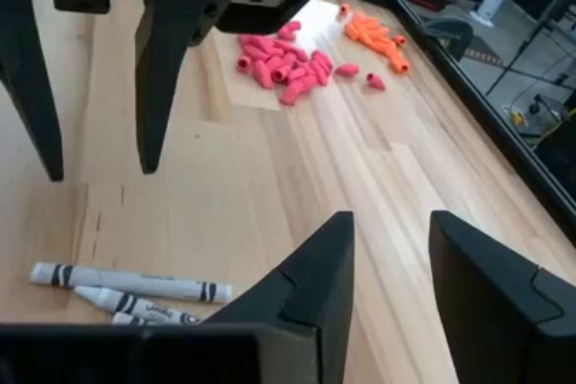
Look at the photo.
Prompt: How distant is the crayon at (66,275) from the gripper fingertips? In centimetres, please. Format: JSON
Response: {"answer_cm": 15.5}

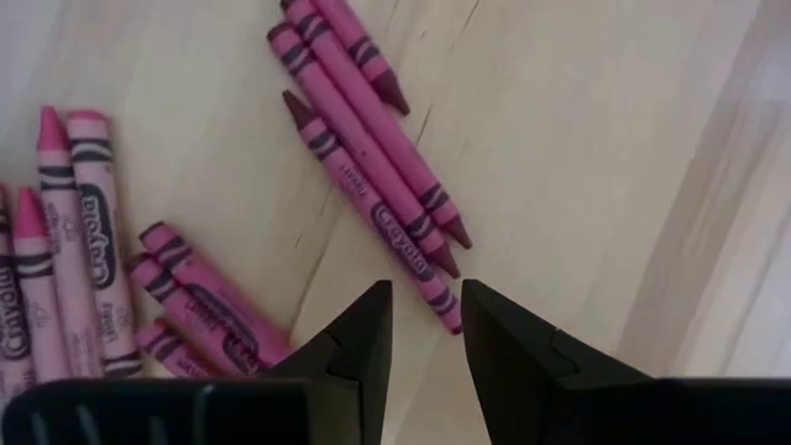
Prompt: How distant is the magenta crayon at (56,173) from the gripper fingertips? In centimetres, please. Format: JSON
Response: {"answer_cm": 10.6}

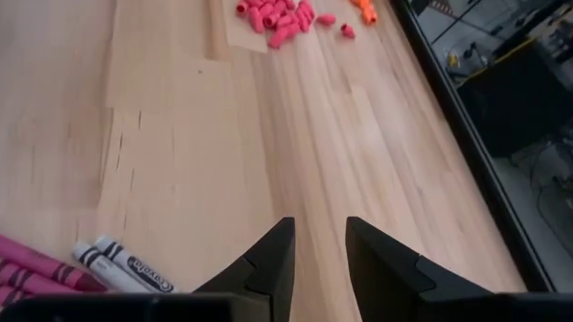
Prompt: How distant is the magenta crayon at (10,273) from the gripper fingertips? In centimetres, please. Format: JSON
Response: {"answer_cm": 14.8}

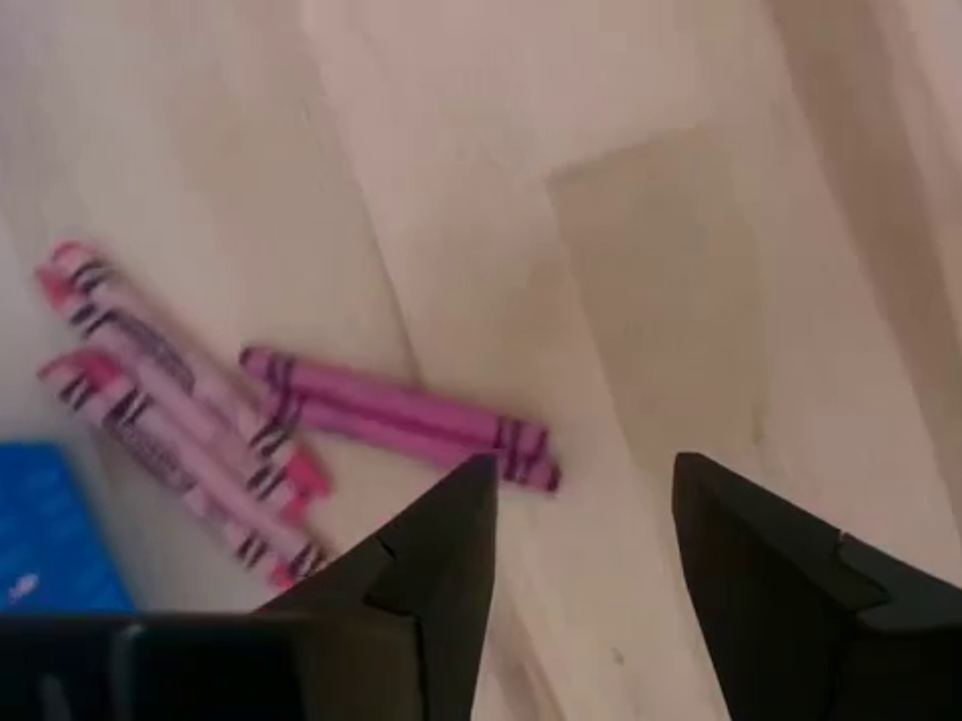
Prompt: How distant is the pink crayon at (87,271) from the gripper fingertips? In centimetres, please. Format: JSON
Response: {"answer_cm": 14.1}

